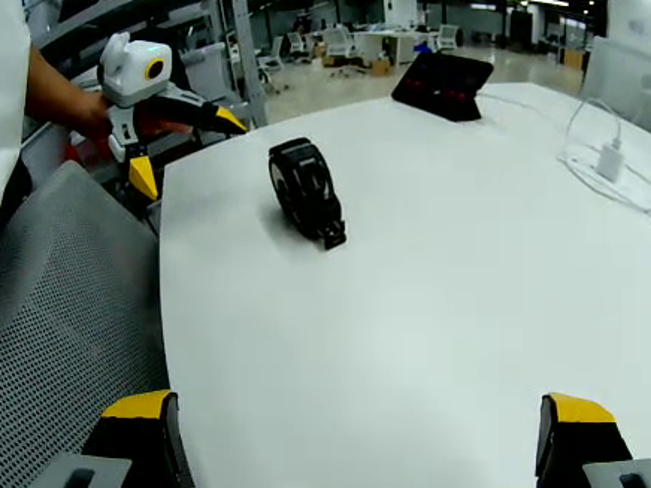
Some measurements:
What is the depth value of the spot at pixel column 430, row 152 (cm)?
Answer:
40.1
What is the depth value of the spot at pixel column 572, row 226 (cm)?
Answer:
25.8
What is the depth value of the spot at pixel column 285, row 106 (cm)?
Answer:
292.7
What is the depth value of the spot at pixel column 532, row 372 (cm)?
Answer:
16.7
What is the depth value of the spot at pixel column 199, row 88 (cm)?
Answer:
112.9
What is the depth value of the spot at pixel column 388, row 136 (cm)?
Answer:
45.6
